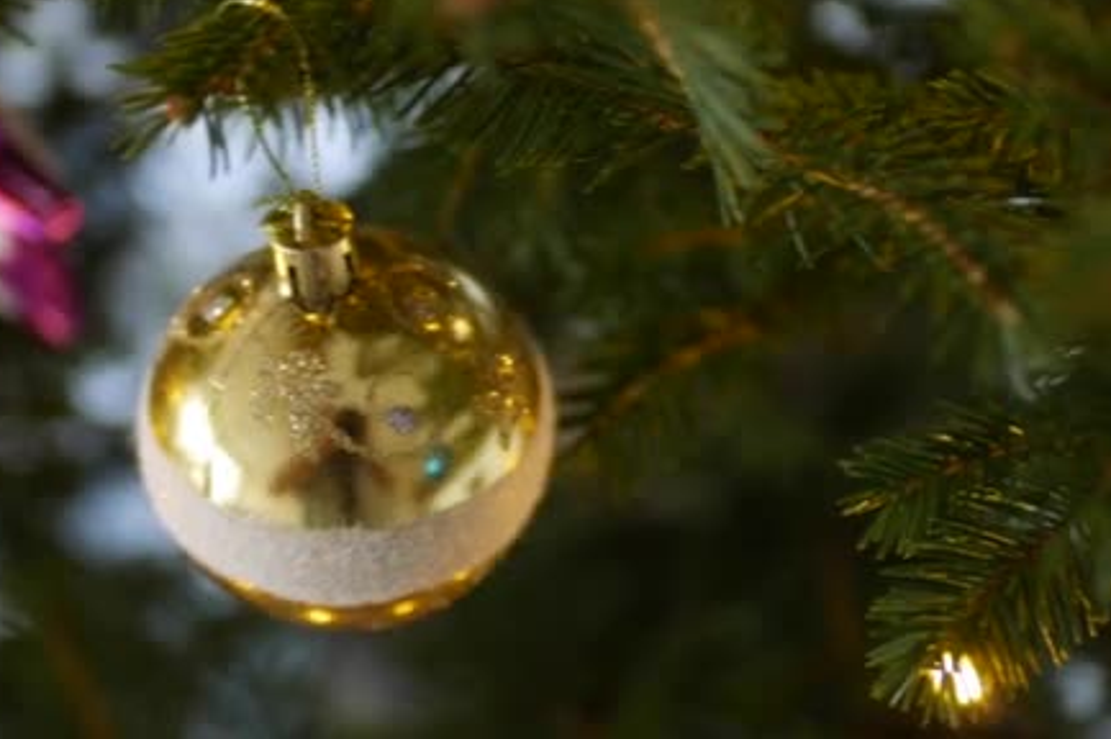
Query: does the ornament hanging loop at <304, 78> exceed 500 mm in distance from the camera
Yes or no?
Result: no
Query: Checking: how far is the ornament metal cap at <311, 250> from my camera right now? Answer in a sentence.
Result: The ornament metal cap at <311, 250> lies at roughly 346 mm from the camera.
Query: Estimate the real-world distance between the string hanging ornament at <342, 419> and the ornament hanging loop at <304, 78>. Answer in a sentence.
Result: From the string hanging ornament at <342, 419> to the ornament hanging loop at <304, 78> it is 50 mm.
Query: Estimate the true distance between the surface at <201, 334> and the ornament metal cap at <311, 250>. Answer in a sentence.
Result: In the real scene, the surface at <201, 334> and the ornament metal cap at <311, 250> are separated by 22 mm, point to point.
Query: Could you check if the string hanging ornament at <342, 419> is closer to the camera than 600 mm? Yes or no?
Result: yes
Query: what is distance of the surface at <201, 334> to the camera
Answer in a sentence.
Result: The distance between the lens and the surface at <201, 334> is 351 mm.
